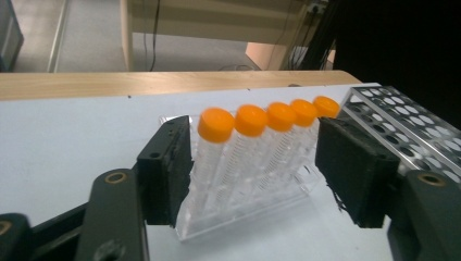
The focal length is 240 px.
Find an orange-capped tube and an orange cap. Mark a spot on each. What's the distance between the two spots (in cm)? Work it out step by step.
Orange-capped tube: pixel (327, 106), depth: about 18.2 cm
Orange cap: pixel (215, 127), depth: about 13.3 cm
Difference across the image: about 8.5 cm
Depth difference = 18.2 - 13.3 = 4.9 cm
Distance = sqrt(difference across the image^2 + depth difference^2) = sqrt(8.5^2 + 4.9^2) = 9.8 cm
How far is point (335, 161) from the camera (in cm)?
9.0
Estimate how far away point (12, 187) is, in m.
0.198
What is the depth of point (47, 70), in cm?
145.4
